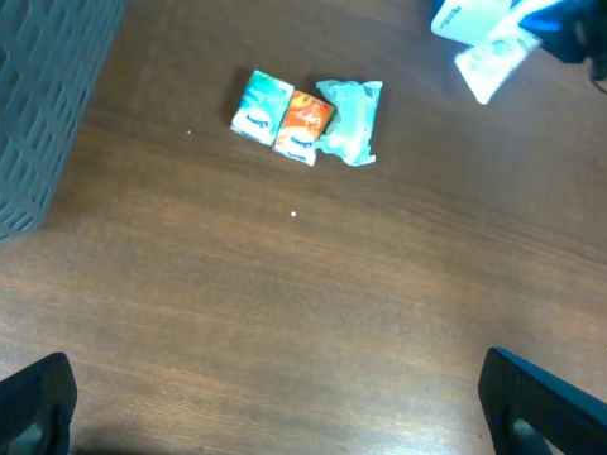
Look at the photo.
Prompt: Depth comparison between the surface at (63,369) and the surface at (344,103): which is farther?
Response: surface at (344,103)

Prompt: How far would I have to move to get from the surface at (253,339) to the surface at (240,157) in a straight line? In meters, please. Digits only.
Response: 0.205

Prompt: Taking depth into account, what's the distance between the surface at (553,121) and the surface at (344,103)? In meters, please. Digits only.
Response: 0.341

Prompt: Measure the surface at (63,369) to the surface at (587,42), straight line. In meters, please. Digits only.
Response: 0.541

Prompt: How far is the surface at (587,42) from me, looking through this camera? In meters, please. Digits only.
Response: 0.438

